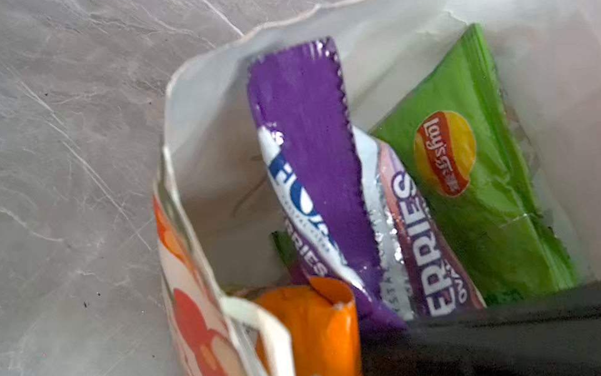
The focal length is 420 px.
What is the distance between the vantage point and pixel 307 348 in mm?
105

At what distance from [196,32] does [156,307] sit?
0.893 feet

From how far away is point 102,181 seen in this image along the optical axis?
360 mm

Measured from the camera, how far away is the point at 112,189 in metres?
0.36

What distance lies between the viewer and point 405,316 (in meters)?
0.12

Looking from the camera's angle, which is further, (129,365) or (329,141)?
(129,365)

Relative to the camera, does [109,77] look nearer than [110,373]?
No

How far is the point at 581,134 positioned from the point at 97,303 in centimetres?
32.3

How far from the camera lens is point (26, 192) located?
0.34 meters

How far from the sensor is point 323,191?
0.12m

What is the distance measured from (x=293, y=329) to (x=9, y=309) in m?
0.29

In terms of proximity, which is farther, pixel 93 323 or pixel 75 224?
pixel 75 224

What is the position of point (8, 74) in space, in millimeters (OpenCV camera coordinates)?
(-262, -95, 383)

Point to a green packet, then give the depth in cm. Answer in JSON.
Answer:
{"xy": [476, 191], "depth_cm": 18.1}

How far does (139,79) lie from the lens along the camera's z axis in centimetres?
41.1

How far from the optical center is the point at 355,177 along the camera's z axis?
0.405 ft

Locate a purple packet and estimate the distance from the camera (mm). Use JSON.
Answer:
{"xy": [314, 145], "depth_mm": 118}

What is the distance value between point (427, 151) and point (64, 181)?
300mm

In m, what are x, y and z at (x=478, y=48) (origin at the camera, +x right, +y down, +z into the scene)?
(0.078, -0.057, 0.185)
